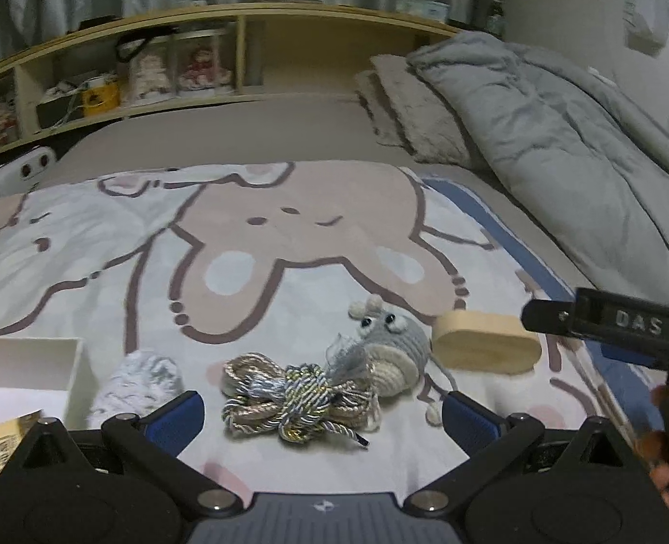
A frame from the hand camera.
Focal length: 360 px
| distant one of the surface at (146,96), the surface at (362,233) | surface at (146,96) |
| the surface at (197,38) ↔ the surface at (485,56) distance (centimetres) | 77.9 |
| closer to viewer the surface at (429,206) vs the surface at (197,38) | surface at (429,206) |
